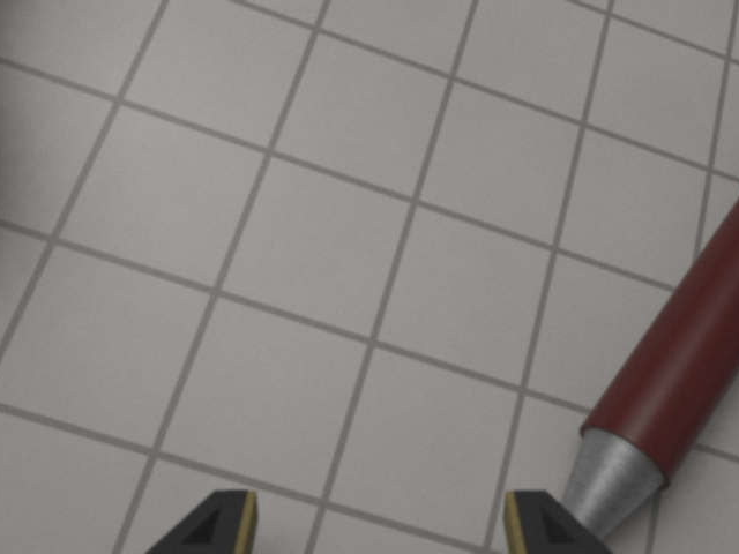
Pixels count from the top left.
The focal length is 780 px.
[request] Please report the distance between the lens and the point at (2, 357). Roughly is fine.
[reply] Roughly 14 cm.
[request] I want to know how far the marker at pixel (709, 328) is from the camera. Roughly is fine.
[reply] Roughly 14 cm.
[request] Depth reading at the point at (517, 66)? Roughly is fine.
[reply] Roughly 17 cm.
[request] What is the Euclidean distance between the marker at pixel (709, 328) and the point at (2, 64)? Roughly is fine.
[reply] Roughly 14 cm.
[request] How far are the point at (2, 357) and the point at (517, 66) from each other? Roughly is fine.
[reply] Roughly 12 cm.
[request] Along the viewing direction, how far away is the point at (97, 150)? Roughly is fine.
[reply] Roughly 15 cm.
